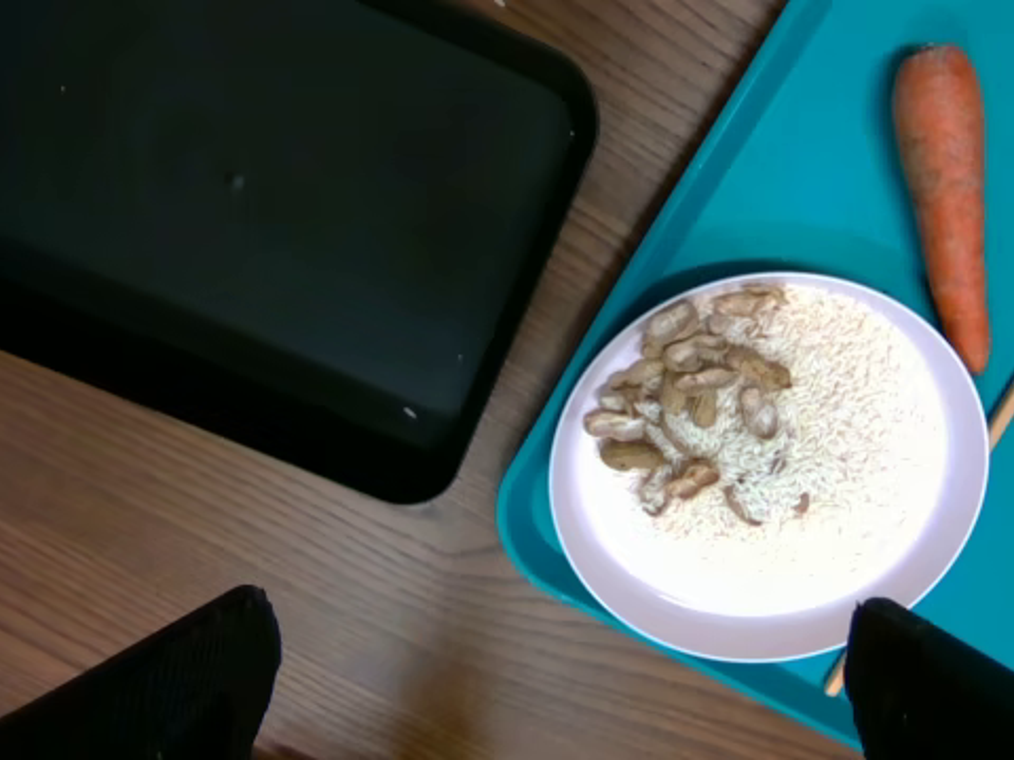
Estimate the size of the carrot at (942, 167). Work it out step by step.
True span ≈ 11.9 cm
Edges: (932, 48), (960, 355)
Span in the image = √((960 − 932)² + (355 − 48)²) = 308 px
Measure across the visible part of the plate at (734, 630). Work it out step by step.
True span ≈ 18.3 cm
Edges: (578, 573), (958, 356)
Span in the image = √((958 − 578)² + (573 − 356)²) = 438 px
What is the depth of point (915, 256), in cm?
28.0
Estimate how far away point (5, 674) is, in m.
0.379
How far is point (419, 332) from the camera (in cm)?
30.0
